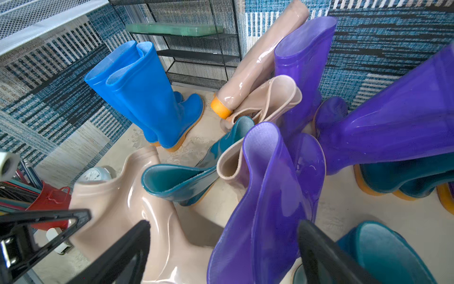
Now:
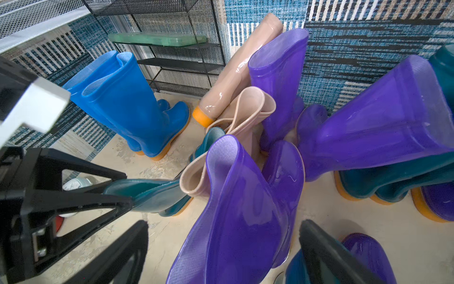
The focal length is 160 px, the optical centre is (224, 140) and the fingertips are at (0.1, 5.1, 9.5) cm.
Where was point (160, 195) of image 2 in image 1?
[198, 181]
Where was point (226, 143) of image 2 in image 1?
[261, 130]
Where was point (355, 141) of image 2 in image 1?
[386, 133]
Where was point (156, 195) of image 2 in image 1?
[196, 181]
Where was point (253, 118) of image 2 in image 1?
[284, 107]
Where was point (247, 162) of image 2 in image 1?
[284, 150]
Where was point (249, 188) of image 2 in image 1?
[284, 177]
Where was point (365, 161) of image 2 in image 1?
[395, 153]
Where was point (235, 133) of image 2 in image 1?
[268, 121]
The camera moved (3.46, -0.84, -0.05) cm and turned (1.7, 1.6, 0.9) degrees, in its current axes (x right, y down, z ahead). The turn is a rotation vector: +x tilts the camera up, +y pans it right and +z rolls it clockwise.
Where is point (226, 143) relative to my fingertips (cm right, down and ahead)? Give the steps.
Match in image 1: (261, 130)
Lens distortion: small
With the camera's turn undone = (261, 130) rotated by (-1.7, -1.6, -0.9) degrees = (256, 134)
Shift in x = 256 - 226 = 30 px
Pixels from centre = 256 - 224 = 32 px
Depth = (focal length · move right - pixels from centre · move ahead) / shift = (160 · 3.46 - 32 · (-0.05)) / 30 = (553.6 - (-1.6)) / 30 = 555.2 / 30 = 18.5 cm
Right of the camera = (x - centre x) · depth / focal length = (226 - 224) · 18.5 / 160 = 0.2 cm
Down from the camera = (y - centre y) · depth / focal length = (143 - 140) · 18.5 / 160 = 0.3 cm
Offset = (right, down, depth) - fingertips = (0.2, 0.3, 18.5) - (0.1, 5.1, 9.5) = (0.1, -4.8, 9.0) cm
Between the fingers? no
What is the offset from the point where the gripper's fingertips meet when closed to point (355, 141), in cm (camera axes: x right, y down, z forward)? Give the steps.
Match in image 1: (386, 133)
Lens distortion: small
With the camera's turn undone = (386, 133) rotated by (-1.7, -1.6, -0.9) degrees = (377, 135)
Shift in x = 377 - 355 = 22 px
Pixels from centre = 377 - 224 = 153 px
Depth = (focal length · move right - pixels from centre · move ahead) / shift = (160 · 3.46 - 153 · (-0.05)) / 22 = (553.6 - (-7.65)) / 22 = 561.25 / 22 = 25.5 cm
Right of the camera = (x - centre x) · depth / focal length = (355 - 224) · 25.5 / 160 = 20.9 cm
Down from the camera = (y - centre y) · depth / focal length = (141 - 140) · 25.5 / 160 = 0.2 cm
Offset = (right, down, depth) - fingertips = (20.9, 0.2, 25.5) - (0.1, 5.1, 9.5) = (20.8, -4.9, 16.0) cm
Between the fingers? no
